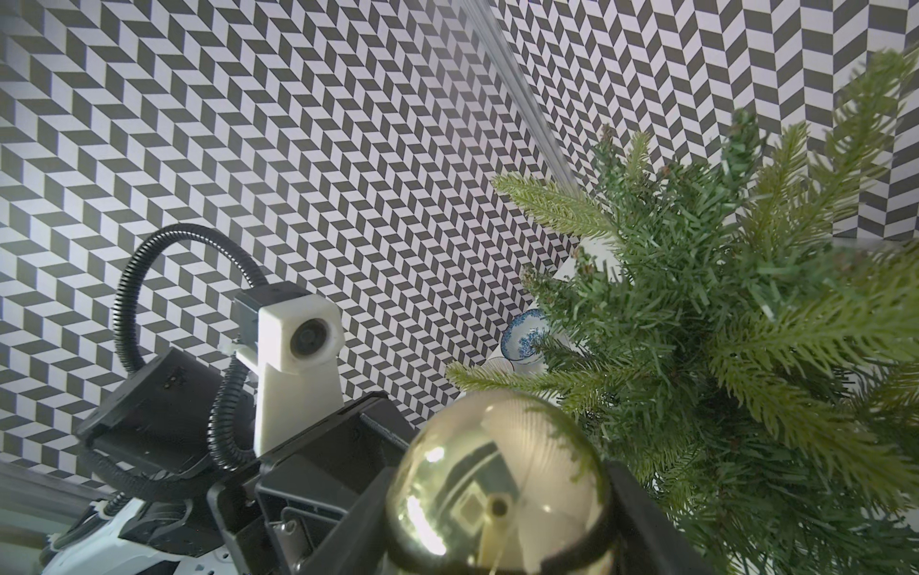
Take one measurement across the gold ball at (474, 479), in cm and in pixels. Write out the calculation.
Real span ≈ 4.8 cm
Endpoints: (395, 477), (607, 484)
Apparent span = √((607 − 395)² + (484 − 477)²) = 212 px
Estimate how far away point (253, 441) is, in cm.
18.2
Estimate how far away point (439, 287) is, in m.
0.745
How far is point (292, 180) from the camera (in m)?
0.562
